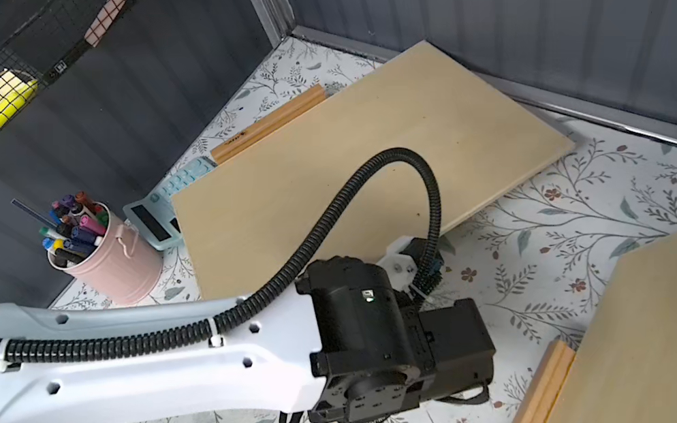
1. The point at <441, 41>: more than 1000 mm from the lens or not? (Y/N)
N
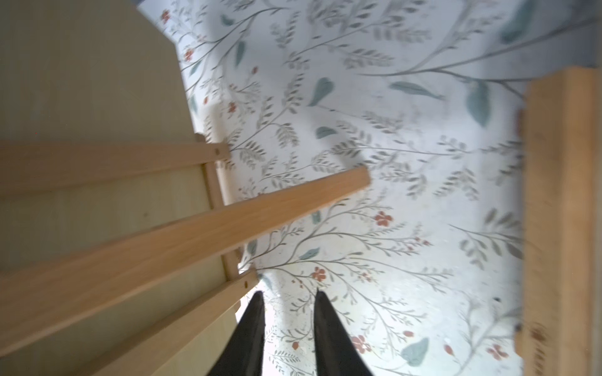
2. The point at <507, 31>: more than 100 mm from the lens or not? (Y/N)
Y
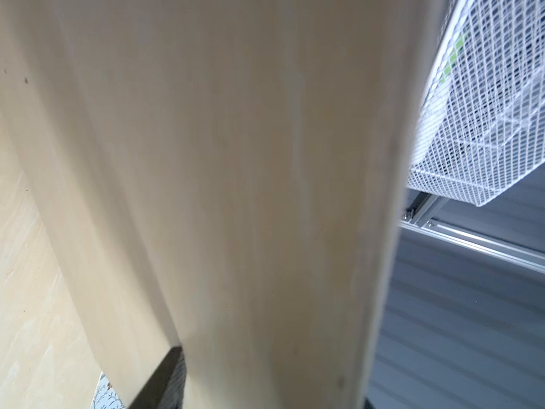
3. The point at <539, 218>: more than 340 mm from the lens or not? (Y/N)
Y
